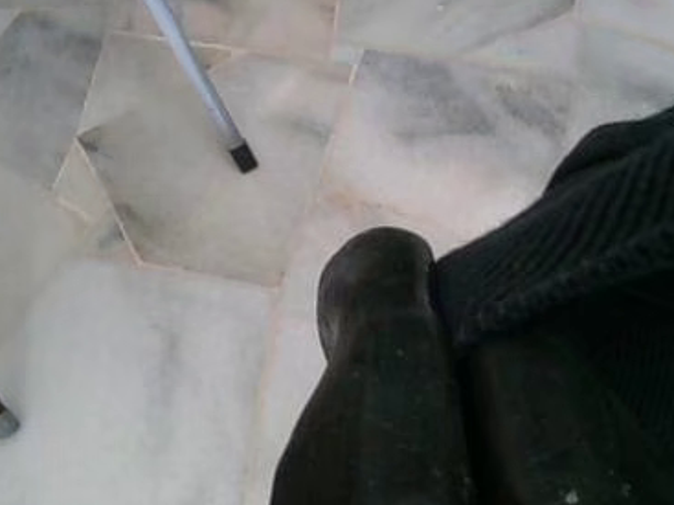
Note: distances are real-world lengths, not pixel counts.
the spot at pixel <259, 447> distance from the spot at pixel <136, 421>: 137 mm.
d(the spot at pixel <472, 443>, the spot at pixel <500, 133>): 842 mm.
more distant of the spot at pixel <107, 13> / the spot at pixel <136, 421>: The spot at pixel <107, 13>.
